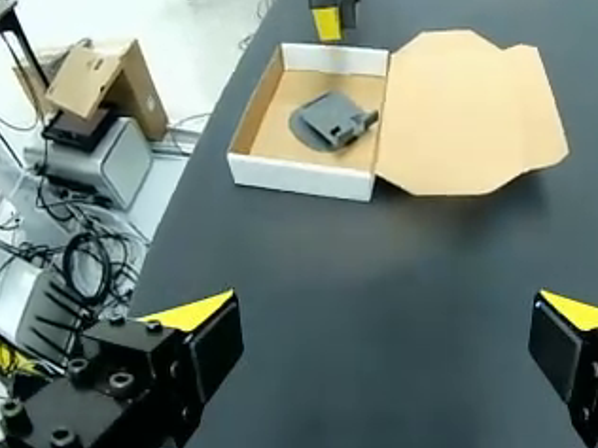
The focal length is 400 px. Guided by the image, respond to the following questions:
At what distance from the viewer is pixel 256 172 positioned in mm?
388

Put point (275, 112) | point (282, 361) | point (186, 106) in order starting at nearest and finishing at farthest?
point (282, 361) → point (275, 112) → point (186, 106)

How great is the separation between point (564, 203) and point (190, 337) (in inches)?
15.62

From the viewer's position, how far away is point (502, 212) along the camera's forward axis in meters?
0.354

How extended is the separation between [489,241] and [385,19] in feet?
1.326

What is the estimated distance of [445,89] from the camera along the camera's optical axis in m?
0.393

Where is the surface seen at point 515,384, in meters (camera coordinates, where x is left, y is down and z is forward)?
(-0.165, 0.138, 0.271)

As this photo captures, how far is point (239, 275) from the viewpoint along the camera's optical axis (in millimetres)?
357

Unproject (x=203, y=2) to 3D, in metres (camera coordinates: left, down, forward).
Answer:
(0.659, -1.317, 2.155)

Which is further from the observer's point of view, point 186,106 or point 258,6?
point 258,6

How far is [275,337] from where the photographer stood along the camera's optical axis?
1.060 feet

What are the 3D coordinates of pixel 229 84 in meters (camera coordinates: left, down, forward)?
(0.098, -0.181, 0.505)

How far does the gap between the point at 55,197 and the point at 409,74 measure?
1195 millimetres

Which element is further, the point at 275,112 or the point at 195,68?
the point at 195,68

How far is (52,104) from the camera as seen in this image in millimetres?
1201

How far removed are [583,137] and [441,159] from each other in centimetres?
22.6

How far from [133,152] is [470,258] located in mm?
1156

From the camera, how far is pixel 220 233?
1.255 feet

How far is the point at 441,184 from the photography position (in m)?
0.322

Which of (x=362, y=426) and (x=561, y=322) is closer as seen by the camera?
(x=561, y=322)

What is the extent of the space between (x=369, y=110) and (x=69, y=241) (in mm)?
1094

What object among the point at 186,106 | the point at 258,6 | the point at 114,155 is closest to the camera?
the point at 114,155

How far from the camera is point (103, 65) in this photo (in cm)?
109.5
